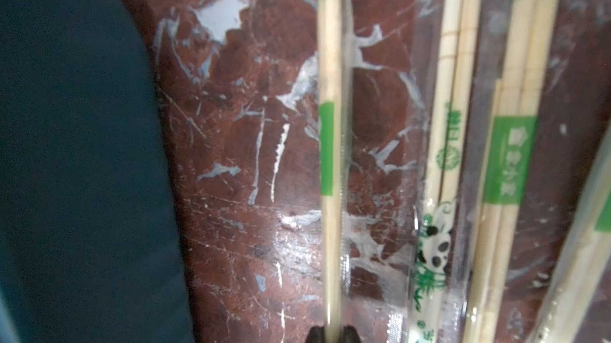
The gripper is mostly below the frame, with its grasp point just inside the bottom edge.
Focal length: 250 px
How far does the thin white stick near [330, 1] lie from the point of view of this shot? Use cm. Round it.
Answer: 8 cm.
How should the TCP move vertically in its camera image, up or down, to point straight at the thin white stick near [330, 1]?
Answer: Up.
